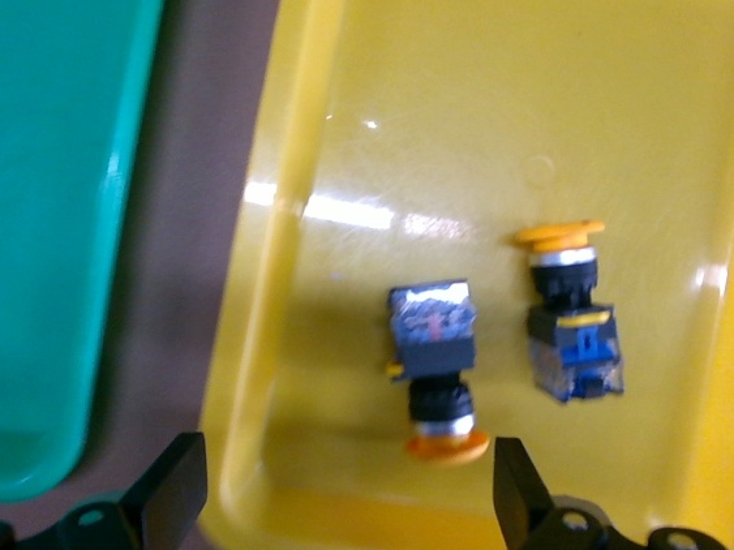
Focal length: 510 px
- Estimate, in the real 3D scene, the distance from pixel x=558, y=46 to the yellow tray at x=489, y=81.
- ~4.0 cm
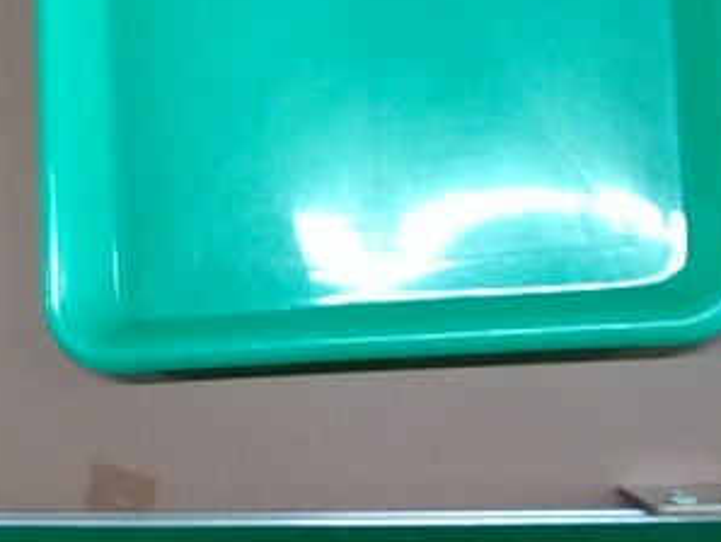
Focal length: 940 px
- Estimate, in the real 3D scene, the distance from pixel x=44, y=371 to the green tray at x=398, y=335.
- ~14.9 cm
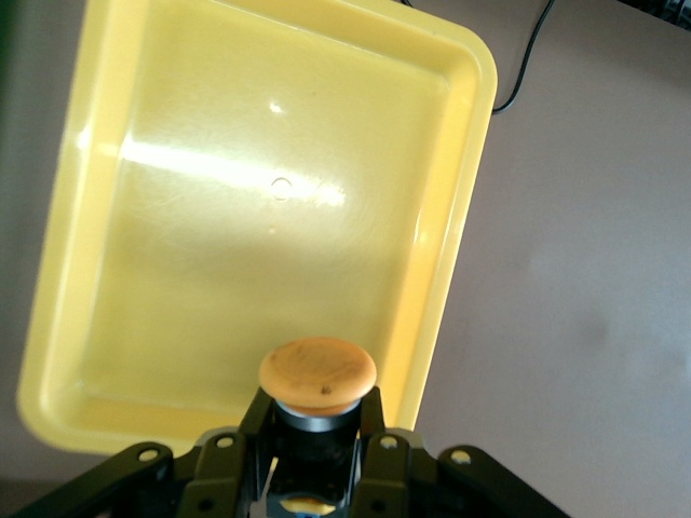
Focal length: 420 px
- Estimate, in the real 3D scene, the distance from the held button at x=317, y=381 to pixel x=597, y=468.
- ~38.8 cm
